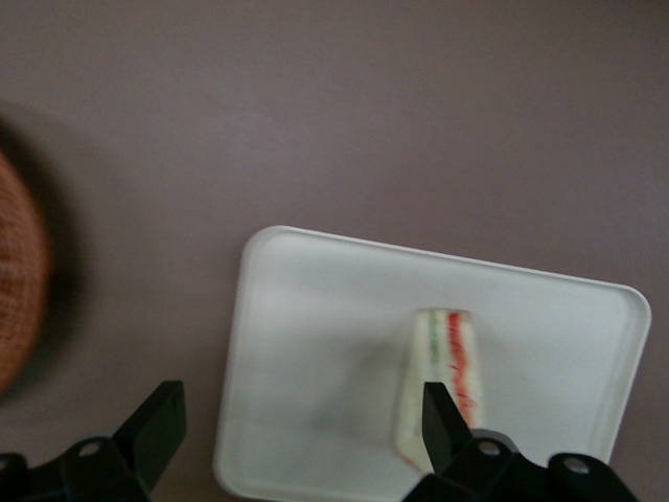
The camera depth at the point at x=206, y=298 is 37.1 centimeters.
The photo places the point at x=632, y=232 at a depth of 37.5 centimeters.
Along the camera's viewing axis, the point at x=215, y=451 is 38.9 centimeters out.
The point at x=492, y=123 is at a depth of 35.8 centimeters.
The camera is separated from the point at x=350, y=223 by 36.6 centimeters.
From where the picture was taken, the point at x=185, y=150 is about 35.3 centimeters away.
